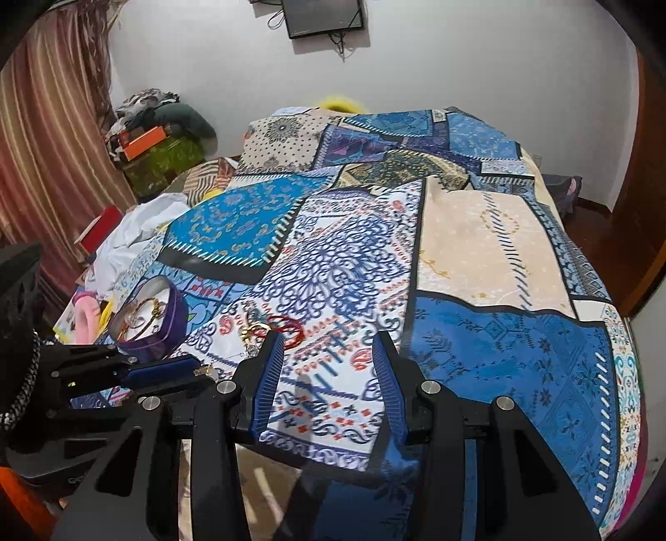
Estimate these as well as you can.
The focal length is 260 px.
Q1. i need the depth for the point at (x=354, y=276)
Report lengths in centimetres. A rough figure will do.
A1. That's 20 cm.

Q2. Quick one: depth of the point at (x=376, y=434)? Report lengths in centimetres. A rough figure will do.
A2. Depth: 11 cm.

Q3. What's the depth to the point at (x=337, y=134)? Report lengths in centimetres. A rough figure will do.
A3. I'd say 59 cm.

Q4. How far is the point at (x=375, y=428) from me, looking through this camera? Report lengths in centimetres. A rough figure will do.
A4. Looks like 11 cm.

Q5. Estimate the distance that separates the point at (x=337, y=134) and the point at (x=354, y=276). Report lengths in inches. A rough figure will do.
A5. Somewhere around 21 in.

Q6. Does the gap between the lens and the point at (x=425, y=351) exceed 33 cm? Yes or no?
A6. No.

